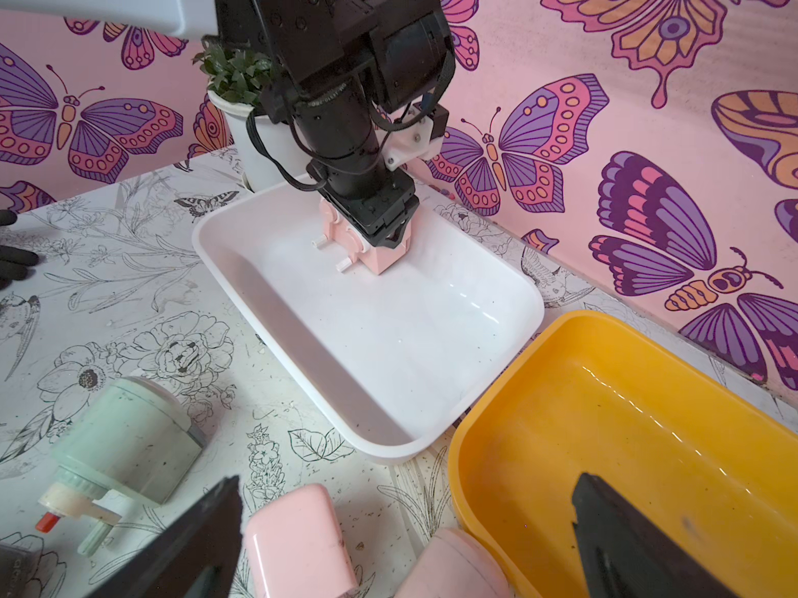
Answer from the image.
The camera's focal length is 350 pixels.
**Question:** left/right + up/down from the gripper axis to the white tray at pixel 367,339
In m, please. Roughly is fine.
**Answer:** 0.05 m to the left, then 0.13 m down.

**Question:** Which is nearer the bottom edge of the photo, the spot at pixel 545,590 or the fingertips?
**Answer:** The spot at pixel 545,590.

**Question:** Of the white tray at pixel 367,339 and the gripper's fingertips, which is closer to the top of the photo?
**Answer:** The white tray at pixel 367,339.

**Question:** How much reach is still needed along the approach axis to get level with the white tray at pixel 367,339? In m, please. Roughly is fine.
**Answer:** About 0.28 m.

